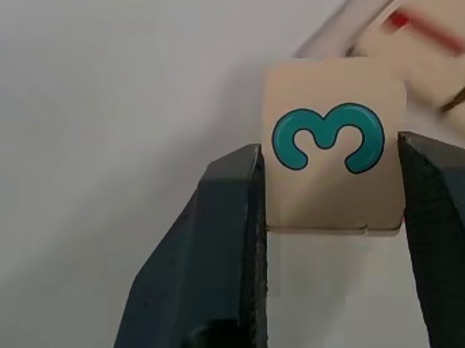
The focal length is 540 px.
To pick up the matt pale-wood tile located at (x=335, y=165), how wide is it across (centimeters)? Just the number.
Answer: 2.4
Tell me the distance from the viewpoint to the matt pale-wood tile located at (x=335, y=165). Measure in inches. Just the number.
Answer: 3.8
